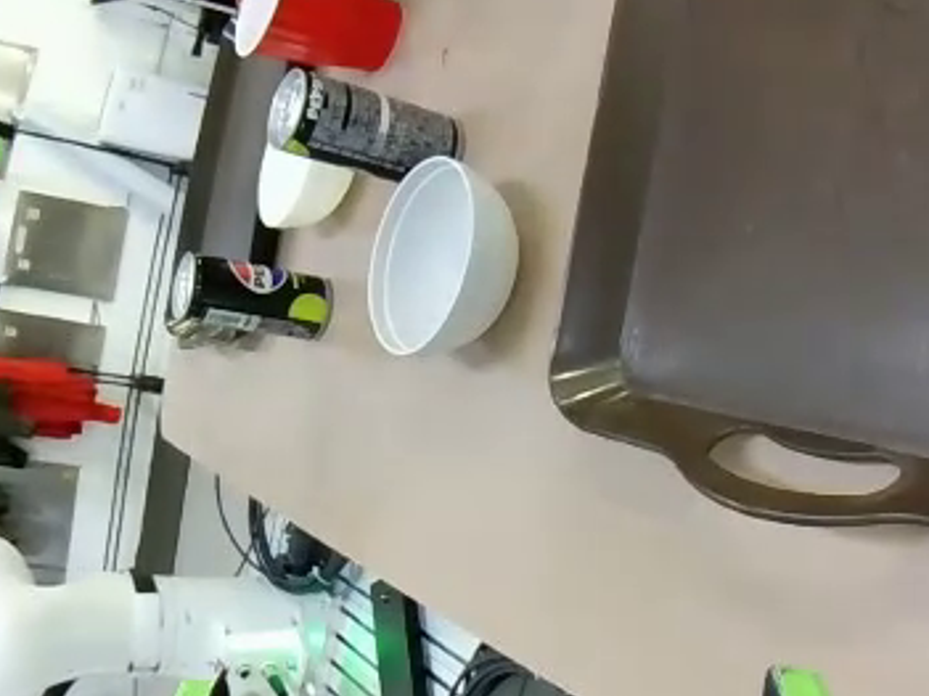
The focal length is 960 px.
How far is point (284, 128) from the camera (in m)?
0.55
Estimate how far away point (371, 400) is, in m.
0.66
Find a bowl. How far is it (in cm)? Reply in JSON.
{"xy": [300, 191], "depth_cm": 74.1}
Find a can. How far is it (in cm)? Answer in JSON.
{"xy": [329, 120], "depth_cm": 54.4}
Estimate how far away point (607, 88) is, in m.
0.43
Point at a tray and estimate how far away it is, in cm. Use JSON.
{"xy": [887, 226], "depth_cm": 32.3}
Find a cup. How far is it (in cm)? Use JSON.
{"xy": [305, 14], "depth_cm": 65.7}
